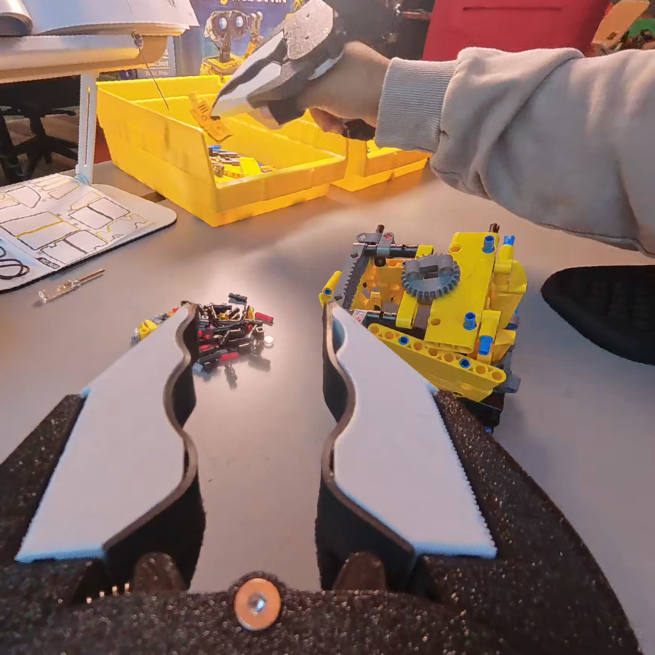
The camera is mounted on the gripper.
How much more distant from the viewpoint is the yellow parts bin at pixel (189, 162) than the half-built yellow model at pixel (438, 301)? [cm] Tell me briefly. Looks like 19.3 centimetres.
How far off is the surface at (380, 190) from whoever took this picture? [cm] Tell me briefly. It's about 60.3 centimetres away.
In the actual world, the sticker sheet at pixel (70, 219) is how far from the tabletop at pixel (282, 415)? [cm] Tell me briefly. Roughly 32.7 centimetres.
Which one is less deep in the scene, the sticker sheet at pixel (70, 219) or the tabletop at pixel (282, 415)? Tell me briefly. That's the tabletop.
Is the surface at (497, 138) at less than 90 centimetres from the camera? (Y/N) Y.
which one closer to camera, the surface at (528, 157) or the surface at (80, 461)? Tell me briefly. Looks like the surface at (80, 461).
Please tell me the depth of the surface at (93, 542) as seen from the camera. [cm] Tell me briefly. Close to 5.6 centimetres.
